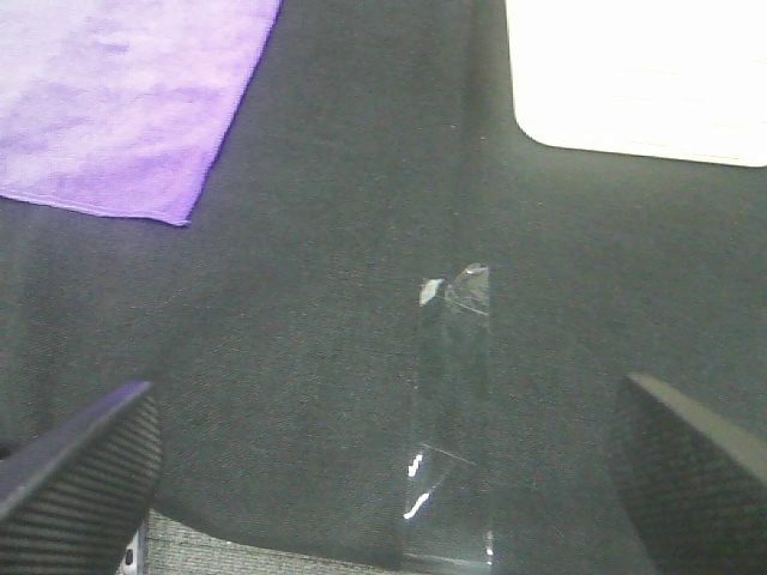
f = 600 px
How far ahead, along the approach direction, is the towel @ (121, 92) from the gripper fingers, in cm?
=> Looks like 39.3 cm.
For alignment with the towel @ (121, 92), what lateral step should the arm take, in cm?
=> That's 19.7 cm to the left.
